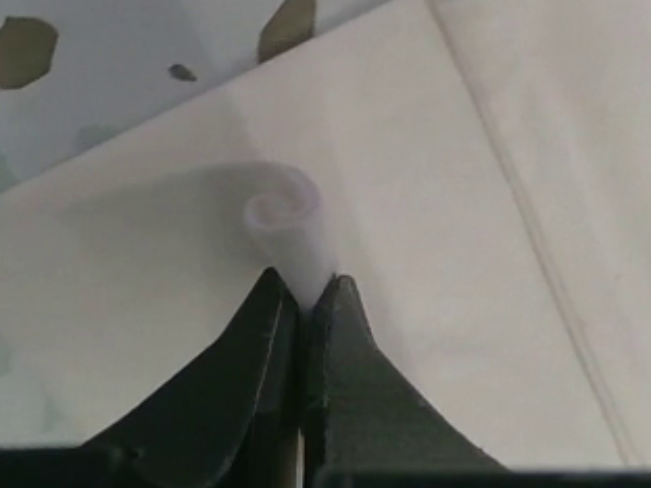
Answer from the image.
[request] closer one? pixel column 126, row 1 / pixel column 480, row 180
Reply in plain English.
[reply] Of the two, pixel column 126, row 1 and pixel column 480, row 180, the one nearest the camera is pixel column 126, row 1.
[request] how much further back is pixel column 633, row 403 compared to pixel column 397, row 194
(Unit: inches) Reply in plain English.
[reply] Relative to the camera, pixel column 633, row 403 is deeper than pixel column 397, row 194 by 1.3 in.
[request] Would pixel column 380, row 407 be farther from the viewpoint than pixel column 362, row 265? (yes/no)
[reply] No.
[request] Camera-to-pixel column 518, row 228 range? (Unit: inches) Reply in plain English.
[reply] Relative to the camera, pixel column 518, row 228 sits at a depth of 8.5 in.
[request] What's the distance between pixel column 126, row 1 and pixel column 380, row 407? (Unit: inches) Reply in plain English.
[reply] The direct distance between pixel column 126, row 1 and pixel column 380, row 407 works out to 5.1 in.
